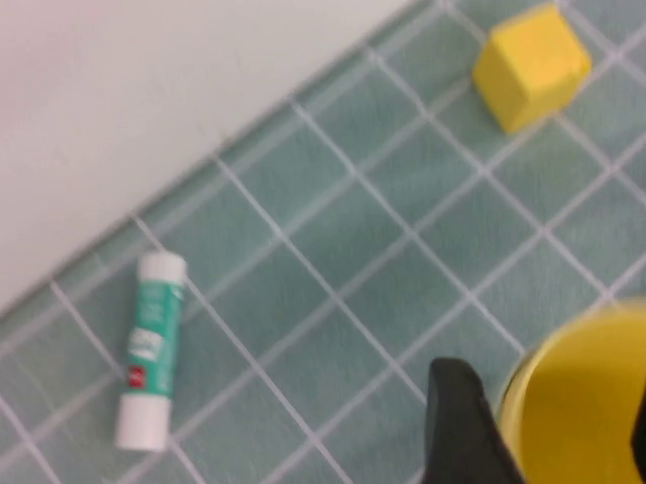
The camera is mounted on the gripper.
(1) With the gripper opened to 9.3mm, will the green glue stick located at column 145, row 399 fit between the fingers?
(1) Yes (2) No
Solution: 2
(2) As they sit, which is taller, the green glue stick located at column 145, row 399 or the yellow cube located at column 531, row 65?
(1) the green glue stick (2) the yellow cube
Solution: 2
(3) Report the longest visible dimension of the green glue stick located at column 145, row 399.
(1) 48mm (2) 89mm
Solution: 2
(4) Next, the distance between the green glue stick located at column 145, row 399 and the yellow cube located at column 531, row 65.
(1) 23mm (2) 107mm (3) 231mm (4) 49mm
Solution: 3
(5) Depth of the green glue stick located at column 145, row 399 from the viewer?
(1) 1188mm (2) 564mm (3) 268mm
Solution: 3
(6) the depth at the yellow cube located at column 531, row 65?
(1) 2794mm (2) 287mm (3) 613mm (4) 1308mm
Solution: 2
